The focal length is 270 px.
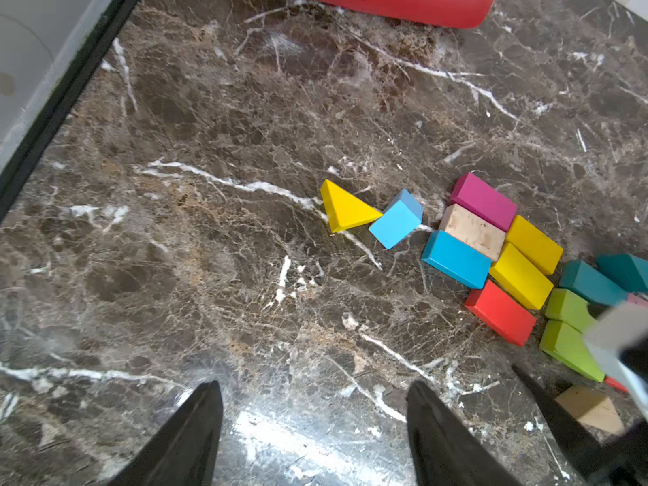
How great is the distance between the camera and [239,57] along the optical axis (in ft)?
0.848

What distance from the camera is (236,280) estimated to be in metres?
0.236

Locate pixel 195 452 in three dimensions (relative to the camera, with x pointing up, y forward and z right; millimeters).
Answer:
(-55, 75, -36)

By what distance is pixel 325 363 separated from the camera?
242mm

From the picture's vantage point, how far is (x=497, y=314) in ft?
0.868

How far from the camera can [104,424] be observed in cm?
20.7

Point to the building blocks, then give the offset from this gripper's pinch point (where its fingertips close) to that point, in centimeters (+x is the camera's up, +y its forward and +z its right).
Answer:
(473, 229), offset (6.2, 17.5, 14.9)

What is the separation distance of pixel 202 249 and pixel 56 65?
249 mm

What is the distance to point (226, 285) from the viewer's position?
0.234m

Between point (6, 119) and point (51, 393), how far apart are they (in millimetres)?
244

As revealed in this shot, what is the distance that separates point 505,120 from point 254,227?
0.292 metres

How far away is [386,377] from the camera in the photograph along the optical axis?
25.2cm

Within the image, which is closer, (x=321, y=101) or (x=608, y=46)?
(x=321, y=101)

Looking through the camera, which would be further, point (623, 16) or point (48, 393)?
point (623, 16)

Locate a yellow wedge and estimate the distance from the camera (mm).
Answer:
(347, 206), 232 mm

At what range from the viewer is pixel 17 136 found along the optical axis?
0.255 meters

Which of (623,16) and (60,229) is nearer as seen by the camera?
(60,229)

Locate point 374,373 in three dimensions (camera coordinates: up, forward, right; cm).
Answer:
(-11.1, 25.0, 4.5)

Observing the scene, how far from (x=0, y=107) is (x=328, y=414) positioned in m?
0.400
